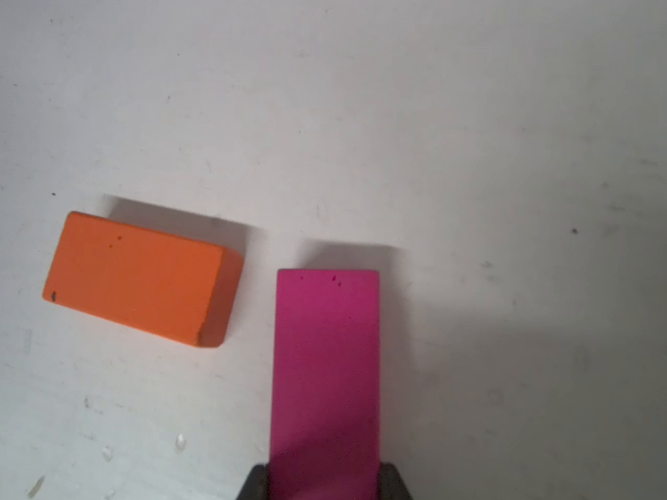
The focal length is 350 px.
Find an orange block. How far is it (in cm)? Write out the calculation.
Location: (142, 280)
Edges: (54, 252), (233, 304)
Apparent size = sqrt((233 - 54)**2 + (304 - 252)**2) = 186 px
Real size ~ 6.1 cm
Depth = focal length * real size / apparent size = 350 * 6.1 / 186 = 11.5 cm
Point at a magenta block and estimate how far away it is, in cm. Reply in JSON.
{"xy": [326, 386], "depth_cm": 9.1}
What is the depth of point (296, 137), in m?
0.12
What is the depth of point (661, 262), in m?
0.10
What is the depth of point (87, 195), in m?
0.13
